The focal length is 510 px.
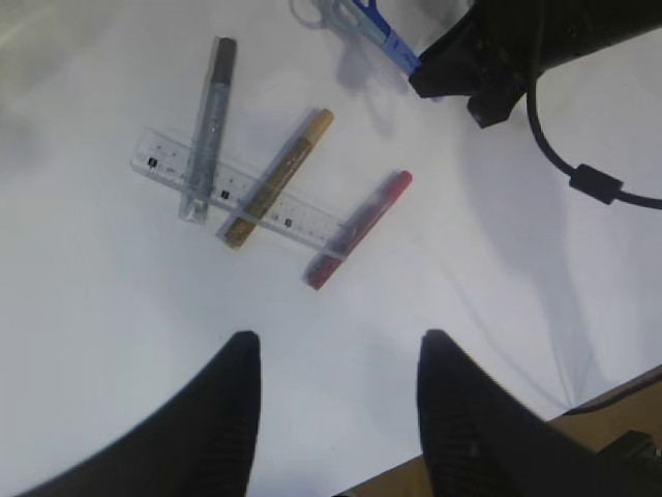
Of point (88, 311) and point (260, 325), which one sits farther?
point (260, 325)

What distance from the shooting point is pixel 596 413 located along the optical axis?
0.55m

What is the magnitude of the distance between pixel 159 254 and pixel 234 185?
0.221 feet

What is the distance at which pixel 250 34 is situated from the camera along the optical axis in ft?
1.23

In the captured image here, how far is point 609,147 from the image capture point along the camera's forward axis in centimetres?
58.7

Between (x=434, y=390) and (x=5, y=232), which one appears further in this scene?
(x=5, y=232)

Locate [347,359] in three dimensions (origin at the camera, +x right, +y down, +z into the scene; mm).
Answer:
(12, 101, 401)

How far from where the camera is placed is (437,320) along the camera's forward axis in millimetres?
449

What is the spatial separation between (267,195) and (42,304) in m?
0.15

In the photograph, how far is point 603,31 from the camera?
0.27 metres

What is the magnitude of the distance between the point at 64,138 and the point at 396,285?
0.874 feet

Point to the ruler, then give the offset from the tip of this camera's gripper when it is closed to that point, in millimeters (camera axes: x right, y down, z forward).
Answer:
[243,198], offset (-64, -55, 235)

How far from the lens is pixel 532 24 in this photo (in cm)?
29.7

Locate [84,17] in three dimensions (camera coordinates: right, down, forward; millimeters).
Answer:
(-153, -133, 318)

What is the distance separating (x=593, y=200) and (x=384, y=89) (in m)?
0.29

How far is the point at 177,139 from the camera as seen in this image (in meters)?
0.34

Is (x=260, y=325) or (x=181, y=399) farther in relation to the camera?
(x=260, y=325)

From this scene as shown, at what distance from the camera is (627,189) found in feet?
1.97
